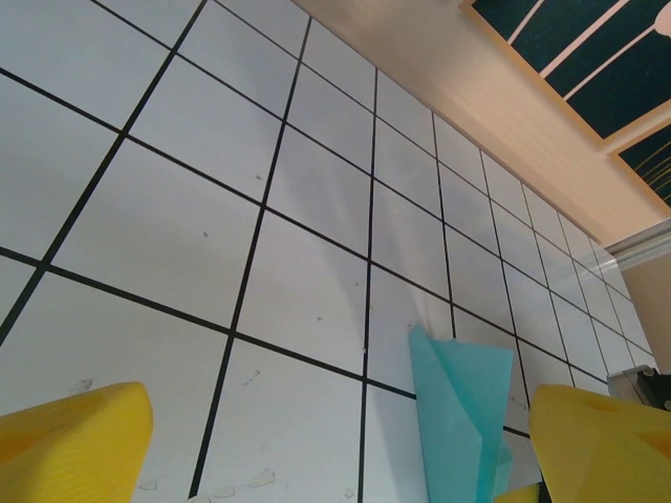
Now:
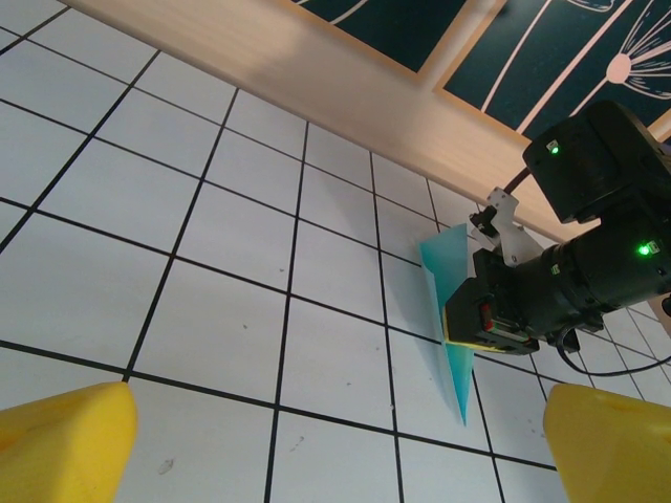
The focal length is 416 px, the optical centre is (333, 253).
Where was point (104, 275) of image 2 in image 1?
[26, 139]
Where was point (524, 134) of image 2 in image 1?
[547, 80]
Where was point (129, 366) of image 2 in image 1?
[46, 258]
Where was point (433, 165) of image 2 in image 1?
[442, 98]
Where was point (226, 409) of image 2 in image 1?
[170, 327]
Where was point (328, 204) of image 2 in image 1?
[322, 115]
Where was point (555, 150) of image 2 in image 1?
moved
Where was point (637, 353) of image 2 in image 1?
[609, 329]
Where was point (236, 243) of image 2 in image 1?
[207, 136]
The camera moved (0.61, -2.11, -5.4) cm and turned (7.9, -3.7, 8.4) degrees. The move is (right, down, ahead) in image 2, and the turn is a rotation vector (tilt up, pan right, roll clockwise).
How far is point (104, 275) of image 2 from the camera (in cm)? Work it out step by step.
In image 1: (26, 139)
Lens distortion: small
Corrected for the turn = (26, 139) rotated by (-7.9, 3.7, -8.4) degrees = (63, 243)
Disparity in x = 63 - 104 = -41 px
Pixels from centre = 63 - 333 = -270 px
Depth = (focal length * move right - pixels from centre * move ahead) / disparity = (416 * 0.61 - (-270) * (-5.4)) / (-41) = (253.76 - 1458) / (-41) = -1204.24 / (-41) = 29.4 cm
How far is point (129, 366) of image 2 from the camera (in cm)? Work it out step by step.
In image 1: (46, 258)
Lens distortion: small
Corrected for the turn = (46, 258) rotated by (-7.9, 3.7, -8.4) degrees = (87, 353)
Disparity in x = 87 - 129 = -42 px
Pixels from centre = 87 - 333 = -246 px
Depth = (focal length * move right - pixels from centre * move ahead) / disparity = (416 * 0.61 - (-246) * (-5.4)) / (-42) = (253.76 - 1328.4) / (-42) = -1074.64 / (-42) = 25.6 cm
